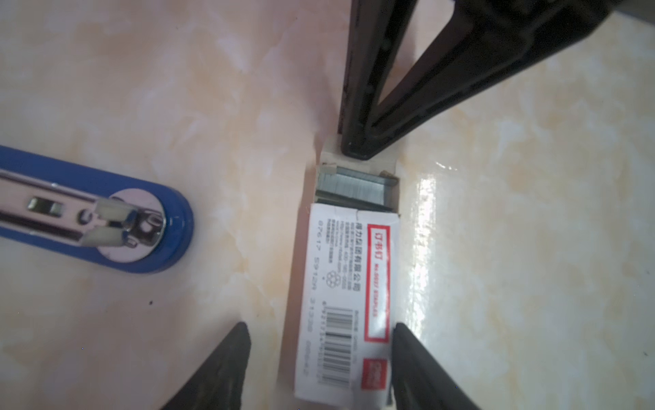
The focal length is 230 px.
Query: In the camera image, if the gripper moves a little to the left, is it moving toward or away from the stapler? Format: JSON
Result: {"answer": "toward"}
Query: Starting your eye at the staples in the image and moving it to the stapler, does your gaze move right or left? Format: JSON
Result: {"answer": "left"}
